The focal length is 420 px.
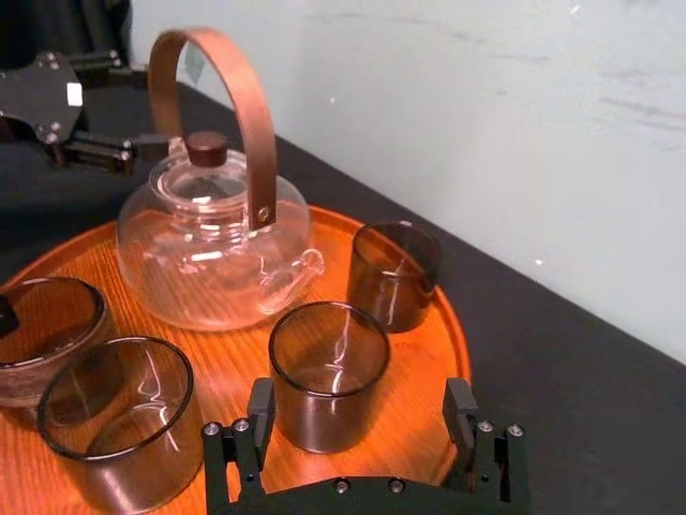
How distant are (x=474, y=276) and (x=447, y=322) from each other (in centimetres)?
9.0

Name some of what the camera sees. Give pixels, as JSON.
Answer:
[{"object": "glass", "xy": [328, 374]}]

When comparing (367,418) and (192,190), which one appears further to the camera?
(192,190)

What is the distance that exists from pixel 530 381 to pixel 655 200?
6.72 inches

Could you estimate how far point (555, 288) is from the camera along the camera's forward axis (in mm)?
406

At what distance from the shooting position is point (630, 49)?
296 millimetres

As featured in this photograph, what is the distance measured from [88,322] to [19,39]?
954mm

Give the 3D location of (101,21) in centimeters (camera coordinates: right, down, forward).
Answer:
(-50.1, -49.7, 85.8)

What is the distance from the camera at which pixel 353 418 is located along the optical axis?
22.6cm

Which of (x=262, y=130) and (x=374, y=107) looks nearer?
(x=262, y=130)

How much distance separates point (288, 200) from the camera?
1.033ft

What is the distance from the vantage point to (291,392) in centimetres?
21.2

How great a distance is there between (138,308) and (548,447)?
0.997 ft

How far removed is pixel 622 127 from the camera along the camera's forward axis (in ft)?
1.044

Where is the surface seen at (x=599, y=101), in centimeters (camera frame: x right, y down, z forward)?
(19.6, -12.5, 32.2)

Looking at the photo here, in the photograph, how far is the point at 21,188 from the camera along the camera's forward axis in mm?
450

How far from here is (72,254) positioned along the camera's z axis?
14.03 inches

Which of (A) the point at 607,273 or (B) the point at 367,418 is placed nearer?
(B) the point at 367,418
